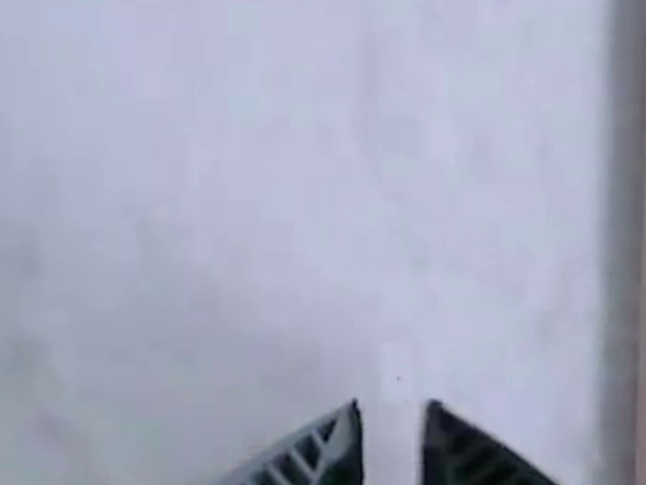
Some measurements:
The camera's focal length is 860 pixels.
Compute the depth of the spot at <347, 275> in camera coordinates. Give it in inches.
About 5.5 inches from the camera.

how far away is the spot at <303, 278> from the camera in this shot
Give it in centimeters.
It's roughly 14.1 centimeters from the lens.

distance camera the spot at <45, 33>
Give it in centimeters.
The spot at <45, 33> sits about 14.6 centimeters away.

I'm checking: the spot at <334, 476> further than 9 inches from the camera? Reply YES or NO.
NO

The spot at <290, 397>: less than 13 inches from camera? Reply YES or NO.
YES

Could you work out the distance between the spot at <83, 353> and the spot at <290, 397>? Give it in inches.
Approximately 1.3 inches.

